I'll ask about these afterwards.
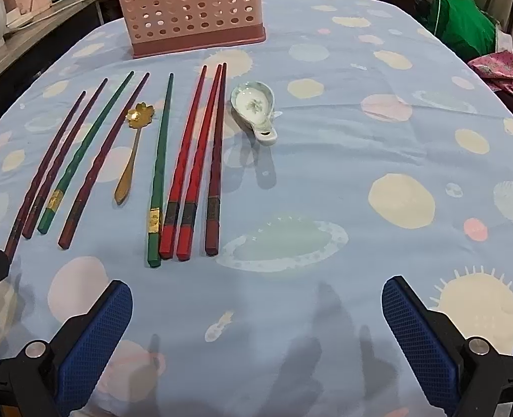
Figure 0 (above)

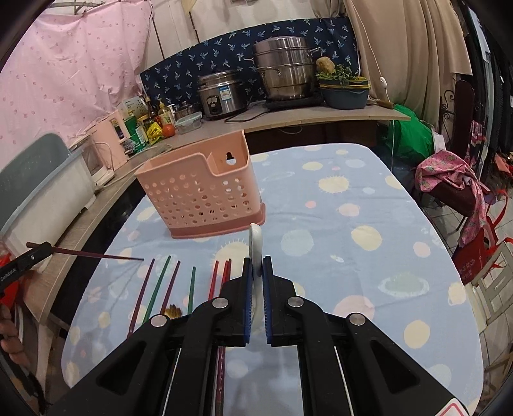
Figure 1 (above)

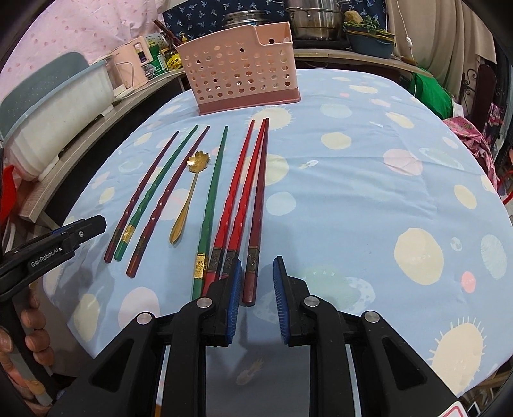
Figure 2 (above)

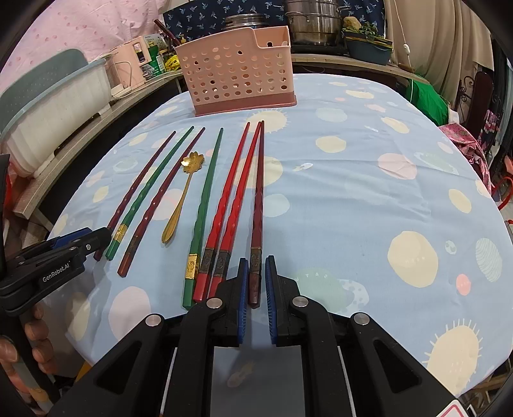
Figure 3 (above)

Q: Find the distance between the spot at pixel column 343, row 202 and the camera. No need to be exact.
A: about 15 centimetres
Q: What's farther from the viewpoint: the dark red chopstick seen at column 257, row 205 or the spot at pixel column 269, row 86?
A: the spot at pixel column 269, row 86
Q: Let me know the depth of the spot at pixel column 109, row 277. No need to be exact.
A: about 14 centimetres
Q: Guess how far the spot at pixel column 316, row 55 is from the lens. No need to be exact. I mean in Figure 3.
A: about 63 centimetres
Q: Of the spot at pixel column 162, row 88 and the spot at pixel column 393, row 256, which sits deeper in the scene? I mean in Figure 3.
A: the spot at pixel column 162, row 88
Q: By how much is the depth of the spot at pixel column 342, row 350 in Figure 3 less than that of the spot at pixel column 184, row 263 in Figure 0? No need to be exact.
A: 12 centimetres
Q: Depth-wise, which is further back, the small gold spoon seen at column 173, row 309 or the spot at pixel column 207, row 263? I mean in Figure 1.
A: the spot at pixel column 207, row 263
